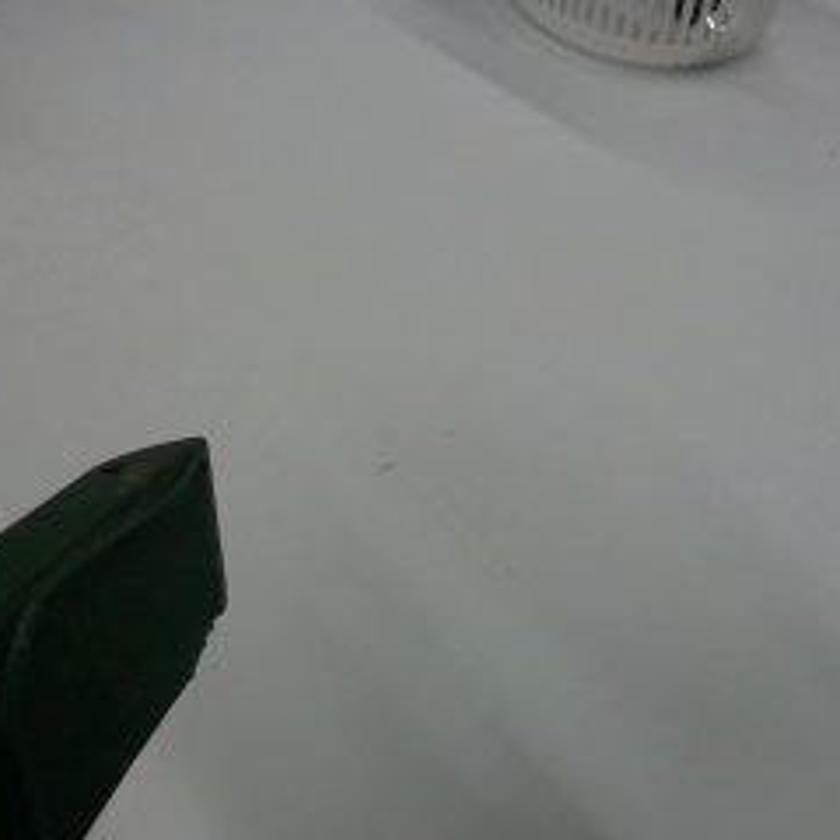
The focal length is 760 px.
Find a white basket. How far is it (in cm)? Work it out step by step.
Pixel: (610, 36)
Endpoints: (554, 33), (761, 33)
Apparent size = 761 − 554 = 207 px
Real size ≈ 8.6 cm
Distance from the camera = focal length × real size ÷ apparent size = 760 × 8.6 ÷ 207 = 31.6 cm
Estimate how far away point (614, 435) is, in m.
0.203
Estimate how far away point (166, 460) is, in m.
0.079
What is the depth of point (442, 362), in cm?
21.5
